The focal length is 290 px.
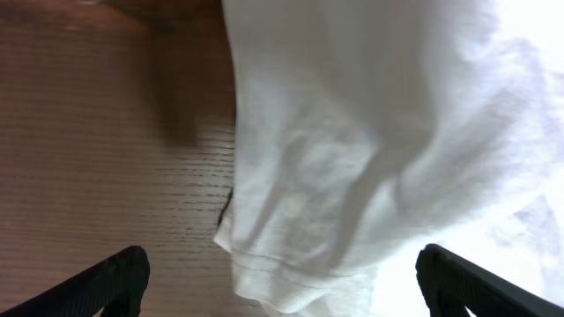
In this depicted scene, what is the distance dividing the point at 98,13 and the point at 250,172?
9.7cm

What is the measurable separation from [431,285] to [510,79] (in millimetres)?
117

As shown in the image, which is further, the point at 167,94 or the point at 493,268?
the point at 493,268

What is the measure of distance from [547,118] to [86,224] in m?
0.253

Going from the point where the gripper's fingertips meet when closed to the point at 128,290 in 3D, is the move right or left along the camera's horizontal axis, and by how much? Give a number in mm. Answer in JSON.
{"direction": "left", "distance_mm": 45}

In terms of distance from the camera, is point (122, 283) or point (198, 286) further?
point (198, 286)

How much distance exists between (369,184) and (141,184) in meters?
0.121

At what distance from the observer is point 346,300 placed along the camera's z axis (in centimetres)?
18.3

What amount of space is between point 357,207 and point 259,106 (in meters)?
0.078

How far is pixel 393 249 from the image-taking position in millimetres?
172

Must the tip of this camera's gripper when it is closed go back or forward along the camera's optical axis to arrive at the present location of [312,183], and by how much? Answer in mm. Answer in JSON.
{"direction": "forward", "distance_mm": 59}

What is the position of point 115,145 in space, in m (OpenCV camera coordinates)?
(-0.083, -0.007, 0.140)

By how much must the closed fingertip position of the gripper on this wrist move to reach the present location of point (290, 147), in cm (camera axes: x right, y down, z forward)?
(0.4, -4.0, 5.1)

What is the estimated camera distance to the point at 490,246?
176mm

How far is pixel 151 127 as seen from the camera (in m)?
0.138

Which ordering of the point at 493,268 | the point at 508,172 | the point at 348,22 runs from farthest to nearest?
1. the point at 493,268
2. the point at 508,172
3. the point at 348,22

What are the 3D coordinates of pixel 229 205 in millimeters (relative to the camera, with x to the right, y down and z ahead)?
(-30, 25, 155)

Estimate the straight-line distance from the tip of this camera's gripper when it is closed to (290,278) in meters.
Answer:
0.089

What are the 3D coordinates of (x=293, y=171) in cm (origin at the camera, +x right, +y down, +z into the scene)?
(0.5, 0.6, 15.1)

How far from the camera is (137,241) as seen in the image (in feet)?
0.522

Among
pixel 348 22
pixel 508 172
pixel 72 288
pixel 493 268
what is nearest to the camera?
pixel 72 288

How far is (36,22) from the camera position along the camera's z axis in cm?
12.0

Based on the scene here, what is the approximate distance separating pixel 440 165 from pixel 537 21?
0.262 ft

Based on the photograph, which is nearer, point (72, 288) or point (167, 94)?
point (72, 288)

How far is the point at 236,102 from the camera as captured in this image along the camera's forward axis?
13.7 cm

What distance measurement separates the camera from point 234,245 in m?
0.164

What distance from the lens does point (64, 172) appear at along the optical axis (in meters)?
0.143
